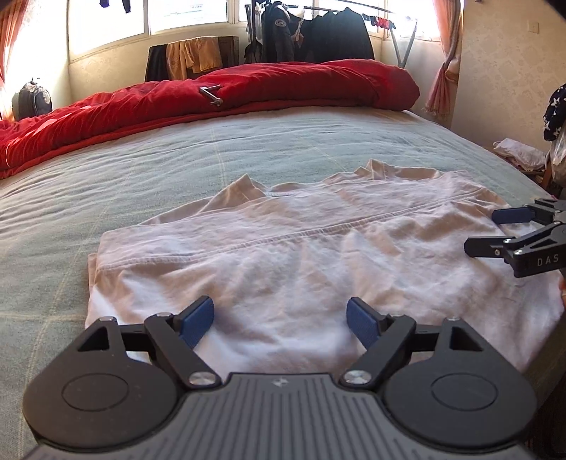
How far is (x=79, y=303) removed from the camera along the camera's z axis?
0.166m

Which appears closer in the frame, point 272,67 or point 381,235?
point 381,235

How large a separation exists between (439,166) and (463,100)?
167.8 cm

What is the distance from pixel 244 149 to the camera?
42.9 cm

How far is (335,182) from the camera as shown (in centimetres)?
30.0

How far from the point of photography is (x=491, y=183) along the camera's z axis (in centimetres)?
36.4

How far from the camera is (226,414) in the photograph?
1.86 inches

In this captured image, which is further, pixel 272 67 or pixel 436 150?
pixel 272 67

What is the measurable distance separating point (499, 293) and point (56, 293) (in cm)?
38.1

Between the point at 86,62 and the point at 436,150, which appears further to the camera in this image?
the point at 86,62

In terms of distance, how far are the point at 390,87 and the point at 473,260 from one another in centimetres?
76.1

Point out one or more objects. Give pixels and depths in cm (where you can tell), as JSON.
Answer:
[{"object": "green bedspread", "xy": [148, 177], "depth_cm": 37.0}, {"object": "pale pink cotton T-shirt", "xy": [301, 255]}]

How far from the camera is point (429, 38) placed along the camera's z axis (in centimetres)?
146.4

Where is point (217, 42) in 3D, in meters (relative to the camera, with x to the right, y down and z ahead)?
(-0.404, -1.247, 1.304)

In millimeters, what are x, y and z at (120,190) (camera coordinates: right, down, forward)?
(-240, -72, 338)

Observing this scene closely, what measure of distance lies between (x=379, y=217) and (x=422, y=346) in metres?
0.172

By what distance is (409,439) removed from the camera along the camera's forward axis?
0.037m

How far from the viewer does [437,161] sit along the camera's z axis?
1.368ft
